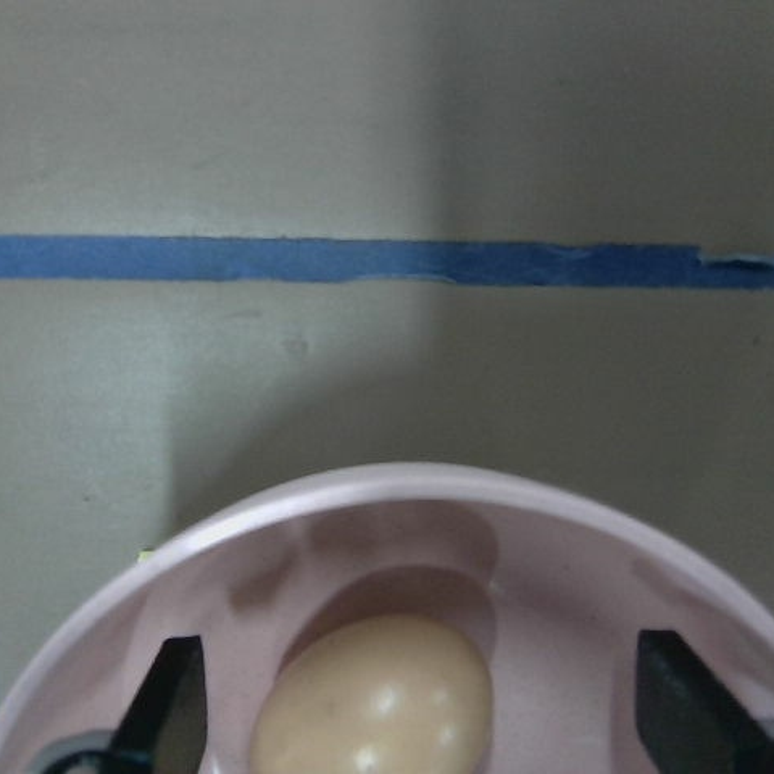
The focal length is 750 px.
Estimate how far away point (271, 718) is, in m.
0.155
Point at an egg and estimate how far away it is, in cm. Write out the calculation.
Location: (378, 703)
Edge pixels: (270, 694), (491, 694)
Apparent size = 491 - 270 = 221 px
Real size ≈ 4.6 cm
Depth = focal length * real size / apparent size = 750 * 4.6 / 221 = 15.6 cm
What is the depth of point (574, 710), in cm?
18.1
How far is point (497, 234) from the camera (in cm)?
17.3
